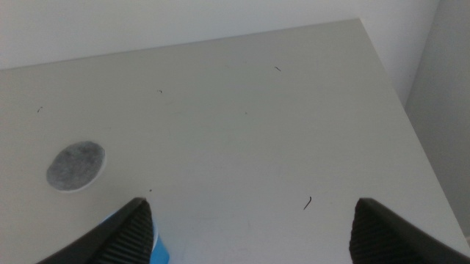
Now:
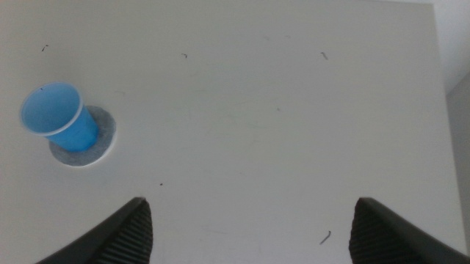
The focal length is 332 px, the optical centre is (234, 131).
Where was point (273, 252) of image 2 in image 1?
[260, 227]
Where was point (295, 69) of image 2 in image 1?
[256, 79]
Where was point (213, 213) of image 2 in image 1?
[200, 205]
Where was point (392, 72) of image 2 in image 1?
[338, 66]
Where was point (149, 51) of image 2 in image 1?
[129, 90]
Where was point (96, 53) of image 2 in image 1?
[83, 100]
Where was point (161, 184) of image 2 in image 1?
[150, 190]
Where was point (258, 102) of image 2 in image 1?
[228, 110]
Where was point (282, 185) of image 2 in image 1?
[259, 170]
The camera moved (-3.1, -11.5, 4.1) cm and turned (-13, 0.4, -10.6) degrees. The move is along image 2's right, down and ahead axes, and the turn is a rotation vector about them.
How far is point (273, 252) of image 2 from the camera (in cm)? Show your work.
Same point in image 1: (260, 227)
Lens distortion: small
Corrected for the turn = (260, 227) rotated by (13, -0.4, 10.6) degrees = (246, 152)
Shift in y = 152 − 252 = -100 px
Pixels from centre = 152 − 131 = 21 px
Depth = (focal length × move down − pixels from centre × move ahead) ÷ shift = (332 × (-11.5) − 21 × 4.1) ÷ (-100) = (-3818 − 86.1) ÷ (-100) = -3904.1 ÷ (-100) = 39.0 cm
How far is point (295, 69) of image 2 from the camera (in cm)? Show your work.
Same point in image 1: (256, 79)
Lens distortion: small
Corrected for the turn = (256, 79) rotated by (13, -0.4, 10.6) degrees = (272, 3)
Shift in y = 3 − 69 = -66 px
Pixels from centre = 3 − 131 = -128 px
Depth = (focal length × move down − pixels from centre × move ahead) ÷ shift = (332 × (-11.5) − (-128) × 4.1) ÷ (-66) = (-3818 − (-524.8)) ÷ (-66) = -3293.2 ÷ (-66) = 49.9 cm
